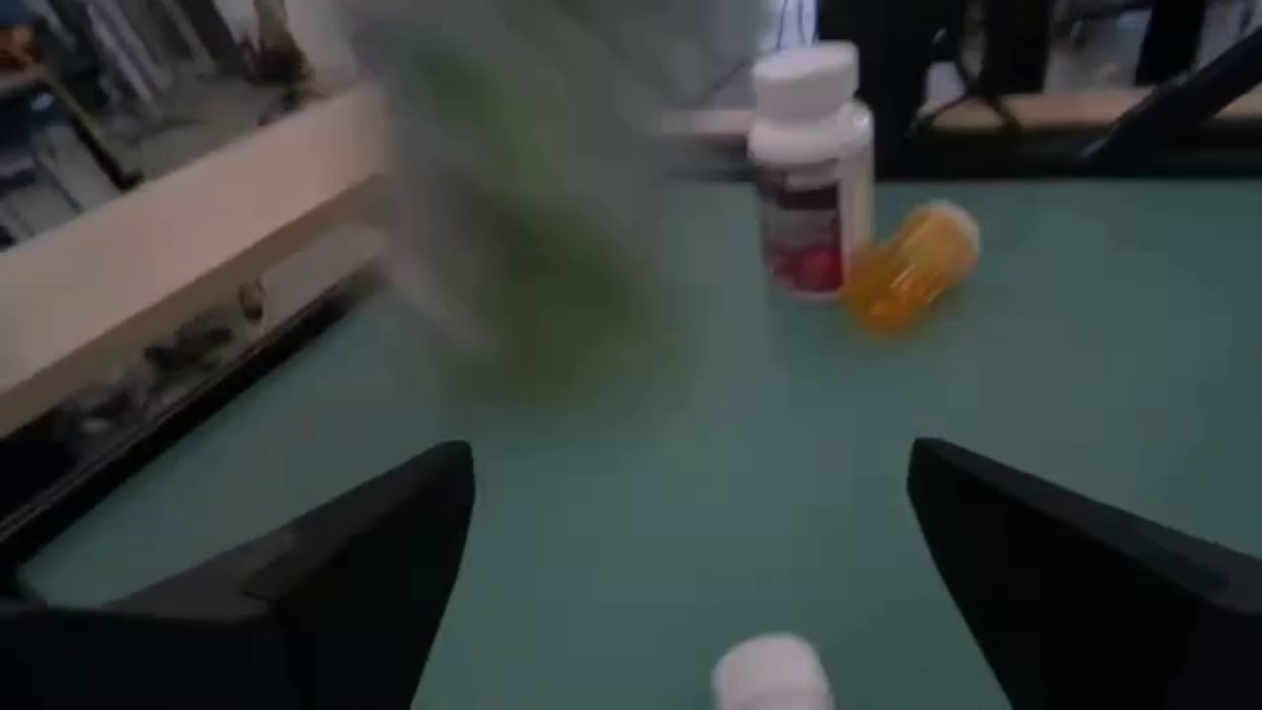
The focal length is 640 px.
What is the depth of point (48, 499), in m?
0.377
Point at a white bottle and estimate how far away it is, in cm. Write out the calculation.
Pixel: (813, 121)
Edge pixels: (810, 48), (810, 298)
Size in the image = 298 − 48 = 250 px
True size ≈ 13.3 cm
Depth = focal length × true size / size in the image = 640 × 13.3 / 250 = 34.0 cm
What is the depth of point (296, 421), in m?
0.415
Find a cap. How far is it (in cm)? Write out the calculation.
Pixel: (803, 77)
Edge pixels: (754, 80), (856, 80)
Size in the image = 856 − 754 = 102 px
True size ≈ 5.1 cm
Depth = focal length × true size / size in the image = 640 × 5.1 / 102 = 32.0 cm
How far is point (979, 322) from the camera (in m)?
0.335
